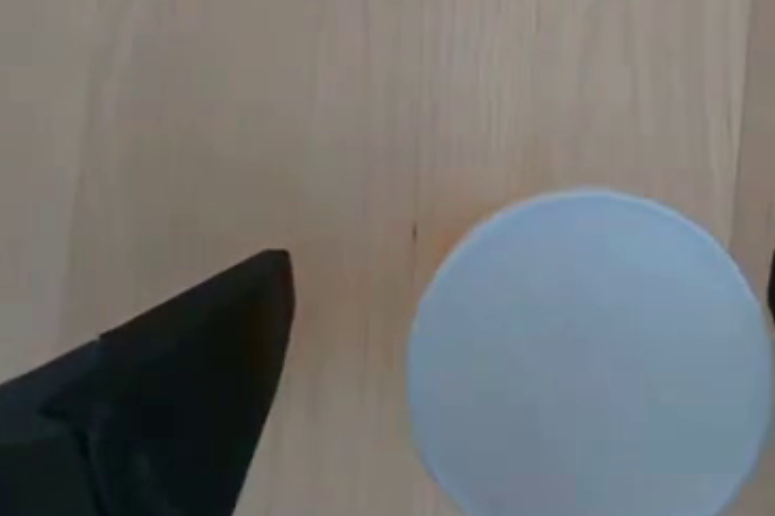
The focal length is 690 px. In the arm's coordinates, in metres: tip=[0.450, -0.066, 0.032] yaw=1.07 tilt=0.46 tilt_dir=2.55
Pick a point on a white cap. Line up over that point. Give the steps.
White cap: at (589, 347)
Going straight down, the gripper lands at: (535, 289)
Error right in the picture ≈ 0.002 m
Error up in the picture ≈ -0.004 m
Picture right, in the arm's axes = (cos(yaw), sin(yaw)) = (cos(1.07), sin(1.07)) = (0.480, 0.877)
Picture up, in the arm's axes = (-sin(yaw), cos(yaw)) = (-0.877, 0.480)
Move = error right × picture right + error up × picture up = 0.002 × (0.480, 0.877) + (-0.004) × (-0.877, 0.480) = (0.004, 0.000) m
Goal = tip + move = (0.450, -0.066) + (0.004, 0.000) = (0.454, -0.066) m
Distance to move = √(0.004² + 0.000²) = 0.004 m
Lined up already (within 0.02 m)? 0.004 < 0.02, so yes
